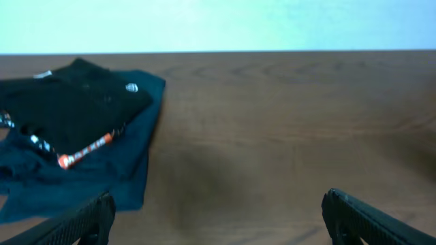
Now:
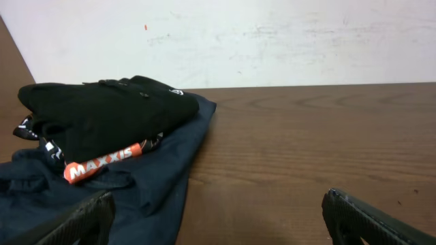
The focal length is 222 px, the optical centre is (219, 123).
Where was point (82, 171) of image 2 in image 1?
[72, 159]
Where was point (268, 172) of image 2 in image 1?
[205, 139]
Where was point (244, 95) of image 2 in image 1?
[190, 62]
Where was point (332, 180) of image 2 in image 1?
[246, 142]
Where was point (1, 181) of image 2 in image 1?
[3, 168]
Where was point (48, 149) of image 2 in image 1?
[34, 141]
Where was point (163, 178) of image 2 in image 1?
[132, 158]
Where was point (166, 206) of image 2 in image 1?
[136, 174]
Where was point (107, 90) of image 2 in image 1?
[74, 94]
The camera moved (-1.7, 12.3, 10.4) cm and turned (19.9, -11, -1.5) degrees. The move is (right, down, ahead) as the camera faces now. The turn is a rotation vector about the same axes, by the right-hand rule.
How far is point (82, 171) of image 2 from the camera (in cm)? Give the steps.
In image 1: (72, 159)
Lens distortion: small
Corrected for the turn = (72, 159) rotated by (-19.9, 11, 1.5) degrees = (113, 234)
Parallax in y = 234 - 171 = 63 px
Pixels from centre = 234 - 123 = 111 px
Depth = (focal length × move down - pixels from centre × move ahead) / parallax = (222 × 12.3 - 111 × 10.4) / 63 = (2730.6 - 1154.4) / 63 = 1576.2 / 63 = 25.0 cm
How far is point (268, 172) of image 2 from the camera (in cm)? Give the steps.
In image 1: (205, 139)
Lens distortion: small
Corrected for the turn = (205, 139) rotated by (-19.9, 11, 1.5) degrees = (247, 223)
Parallax in y = 223 - 172 = 51 px
Pixels from centre = 223 - 123 = 100 px
Depth = (focal length × move down - pixels from centre × move ahead) / parallax = (222 × 12.3 - 100 × 10.4) / 51 = (2730.6 - 1040) / 51 = 1690.6 / 51 = 33.1 cm
